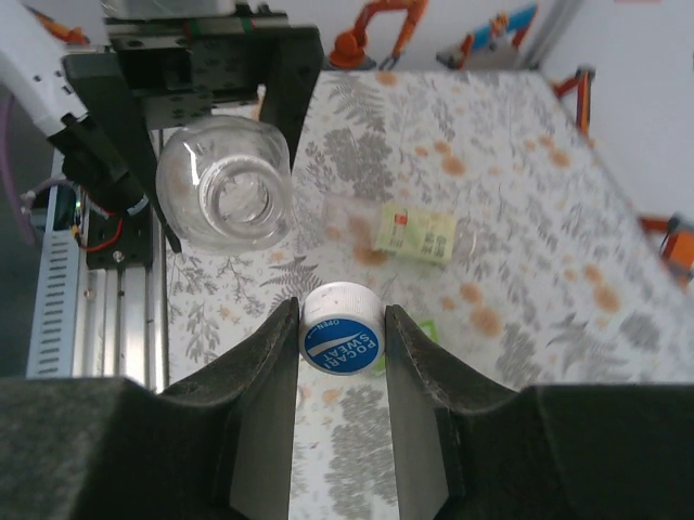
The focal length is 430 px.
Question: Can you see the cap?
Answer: yes

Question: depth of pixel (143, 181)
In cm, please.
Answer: 22.2

